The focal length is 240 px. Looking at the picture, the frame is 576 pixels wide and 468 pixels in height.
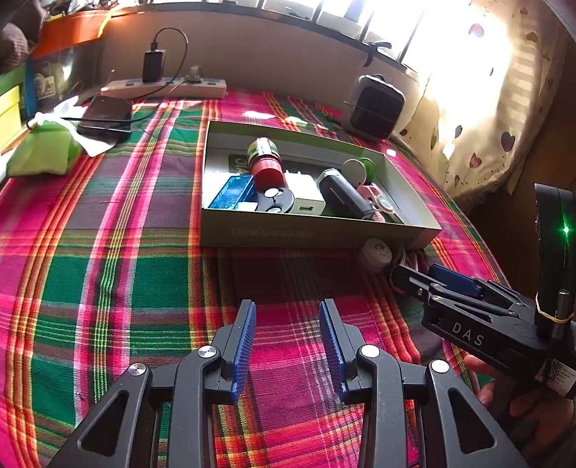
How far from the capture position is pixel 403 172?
1.316 ft

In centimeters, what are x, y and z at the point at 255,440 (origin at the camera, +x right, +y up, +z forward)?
(-1.6, -10.6, 8.7)

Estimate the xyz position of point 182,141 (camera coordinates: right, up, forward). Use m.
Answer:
(-0.123, 0.109, 0.244)

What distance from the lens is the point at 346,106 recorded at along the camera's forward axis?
423mm

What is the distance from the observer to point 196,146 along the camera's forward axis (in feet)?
0.809

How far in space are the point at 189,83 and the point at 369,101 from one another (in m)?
0.346

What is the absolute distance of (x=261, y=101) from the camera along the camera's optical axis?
1.436 feet

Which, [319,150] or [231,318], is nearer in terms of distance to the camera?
[231,318]

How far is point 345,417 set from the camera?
10.7 cm

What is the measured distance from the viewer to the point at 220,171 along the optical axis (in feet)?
0.730

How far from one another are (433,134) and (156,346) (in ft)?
2.599

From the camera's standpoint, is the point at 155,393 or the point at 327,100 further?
the point at 327,100

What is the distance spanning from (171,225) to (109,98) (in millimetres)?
309

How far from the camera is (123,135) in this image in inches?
8.51

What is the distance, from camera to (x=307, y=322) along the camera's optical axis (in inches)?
5.74

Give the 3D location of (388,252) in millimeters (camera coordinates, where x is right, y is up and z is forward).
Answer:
(86, -15, 190)

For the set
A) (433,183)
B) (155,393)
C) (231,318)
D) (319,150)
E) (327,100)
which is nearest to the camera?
(155,393)

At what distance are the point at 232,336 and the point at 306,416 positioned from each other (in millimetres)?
70

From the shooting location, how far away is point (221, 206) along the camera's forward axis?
163mm

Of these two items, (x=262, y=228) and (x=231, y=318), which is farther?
(x=262, y=228)

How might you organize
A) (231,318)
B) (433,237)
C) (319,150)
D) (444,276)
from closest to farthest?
1. (231,318)
2. (444,276)
3. (433,237)
4. (319,150)

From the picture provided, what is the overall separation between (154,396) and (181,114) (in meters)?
0.358

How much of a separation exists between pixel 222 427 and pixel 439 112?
0.819m
